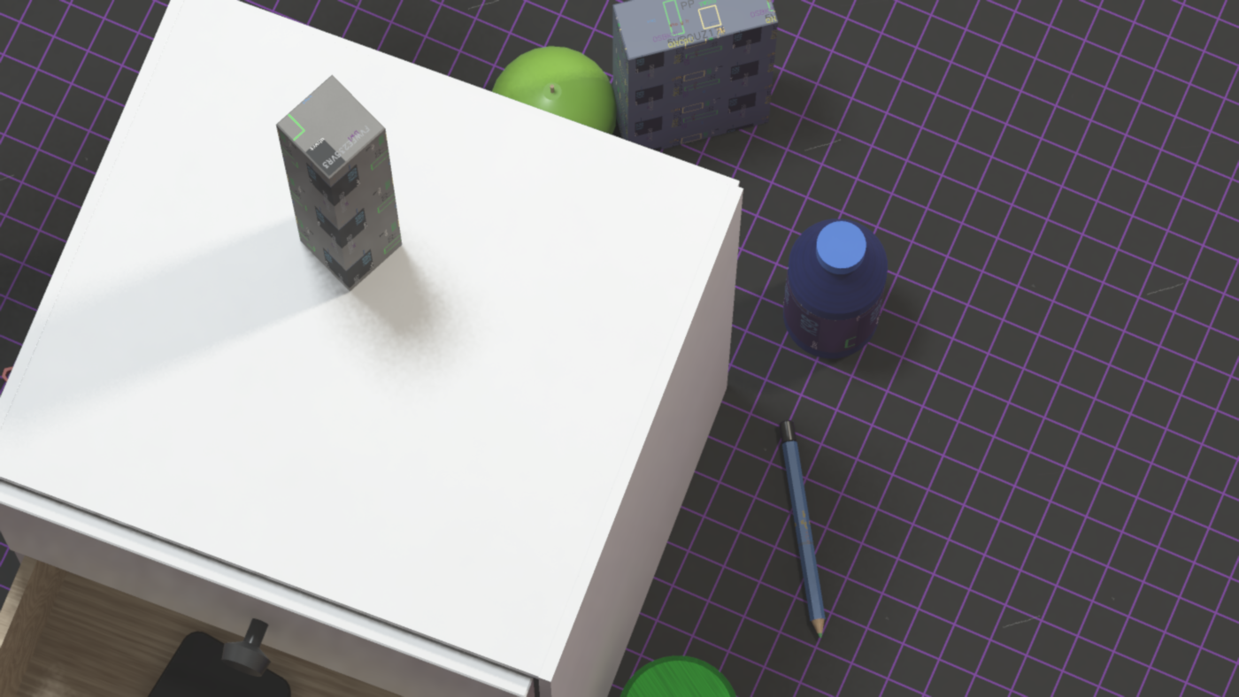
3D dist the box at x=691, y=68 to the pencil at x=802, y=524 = 0.3 meters
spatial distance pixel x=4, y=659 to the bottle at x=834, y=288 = 0.6 meters
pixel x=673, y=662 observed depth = 2.9 meters
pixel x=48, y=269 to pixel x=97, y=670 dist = 0.3 meters
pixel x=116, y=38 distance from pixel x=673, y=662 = 0.6 meters
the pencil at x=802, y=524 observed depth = 3.1 meters
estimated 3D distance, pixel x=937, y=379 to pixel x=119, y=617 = 0.6 meters
